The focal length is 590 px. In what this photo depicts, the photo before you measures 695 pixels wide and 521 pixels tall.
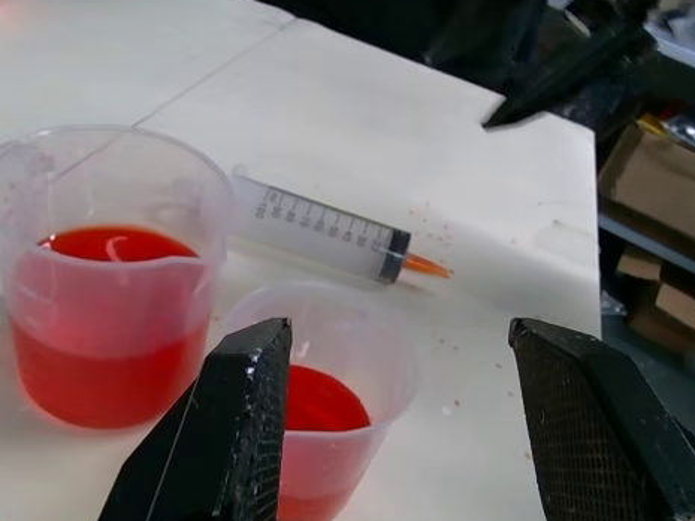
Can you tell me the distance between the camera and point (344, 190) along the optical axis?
1.557 feet

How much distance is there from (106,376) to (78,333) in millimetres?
25

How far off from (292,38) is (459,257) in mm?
396

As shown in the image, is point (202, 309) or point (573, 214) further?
point (573, 214)

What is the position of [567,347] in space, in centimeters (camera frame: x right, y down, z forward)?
(3.1, 1.2, 8.2)

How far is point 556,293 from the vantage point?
0.449 metres

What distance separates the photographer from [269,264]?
38.4 centimetres

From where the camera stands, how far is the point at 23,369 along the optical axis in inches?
10.19

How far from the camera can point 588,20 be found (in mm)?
281

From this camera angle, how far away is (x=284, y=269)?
384 millimetres

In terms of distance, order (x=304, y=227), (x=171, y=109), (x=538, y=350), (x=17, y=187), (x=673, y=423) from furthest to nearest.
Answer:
(x=171, y=109)
(x=304, y=227)
(x=17, y=187)
(x=538, y=350)
(x=673, y=423)

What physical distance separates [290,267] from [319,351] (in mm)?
126

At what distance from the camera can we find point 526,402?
0.096 m

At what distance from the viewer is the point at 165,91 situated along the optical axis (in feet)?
1.713

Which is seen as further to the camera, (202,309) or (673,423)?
(202,309)

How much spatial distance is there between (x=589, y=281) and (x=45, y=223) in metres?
0.395

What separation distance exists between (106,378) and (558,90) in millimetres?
236

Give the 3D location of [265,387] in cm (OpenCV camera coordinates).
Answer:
(-1.1, 1.7, 7.9)

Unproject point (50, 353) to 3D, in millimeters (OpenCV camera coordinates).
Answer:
(-120, 38, 236)

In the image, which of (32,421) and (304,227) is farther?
(304,227)

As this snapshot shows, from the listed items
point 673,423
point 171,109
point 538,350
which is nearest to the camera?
point 673,423

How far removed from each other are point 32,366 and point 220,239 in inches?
3.81

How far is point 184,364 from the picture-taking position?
0.264 m
